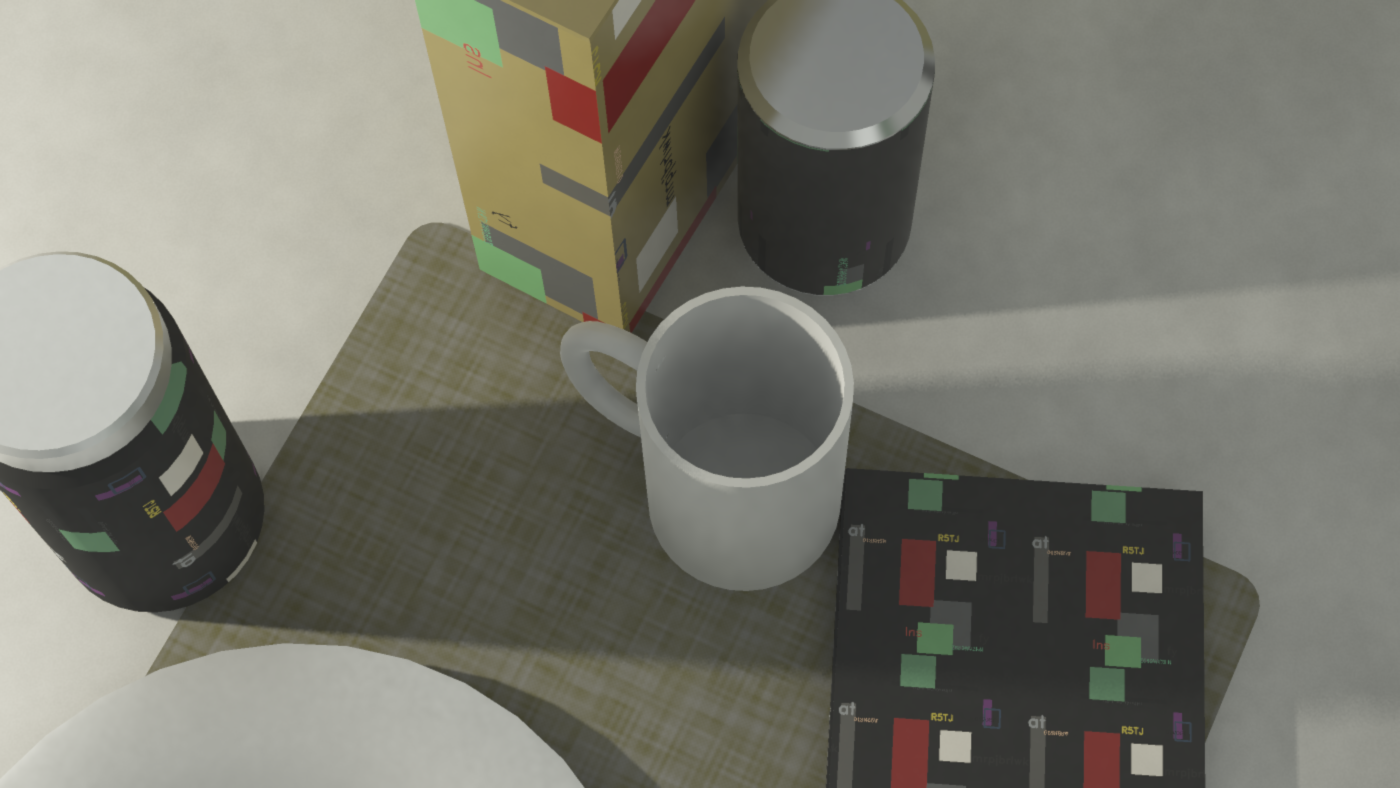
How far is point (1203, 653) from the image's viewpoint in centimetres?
79.5

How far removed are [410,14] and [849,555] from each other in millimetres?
286

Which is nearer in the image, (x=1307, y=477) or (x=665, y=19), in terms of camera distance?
(x=665, y=19)

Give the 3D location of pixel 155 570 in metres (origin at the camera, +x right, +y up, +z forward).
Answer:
(-0.184, -0.059, 0.773)

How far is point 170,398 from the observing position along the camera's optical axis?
70.3 centimetres

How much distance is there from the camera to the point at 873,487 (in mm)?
821

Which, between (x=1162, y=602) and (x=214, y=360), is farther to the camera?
(x=214, y=360)

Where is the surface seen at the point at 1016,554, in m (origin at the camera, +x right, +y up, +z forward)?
(0.112, -0.057, 0.810)

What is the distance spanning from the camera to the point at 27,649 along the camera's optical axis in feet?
2.672

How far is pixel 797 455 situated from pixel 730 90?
5.27 inches

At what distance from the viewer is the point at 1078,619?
2.627 ft

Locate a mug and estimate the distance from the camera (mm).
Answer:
(732, 419), 838 mm

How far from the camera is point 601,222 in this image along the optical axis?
76.6 centimetres

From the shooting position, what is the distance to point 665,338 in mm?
745

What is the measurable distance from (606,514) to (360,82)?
207mm

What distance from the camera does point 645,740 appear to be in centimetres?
79.7

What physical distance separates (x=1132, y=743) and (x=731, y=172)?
26.4 cm

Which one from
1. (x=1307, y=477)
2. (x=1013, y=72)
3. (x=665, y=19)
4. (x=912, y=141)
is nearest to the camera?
(x=665, y=19)
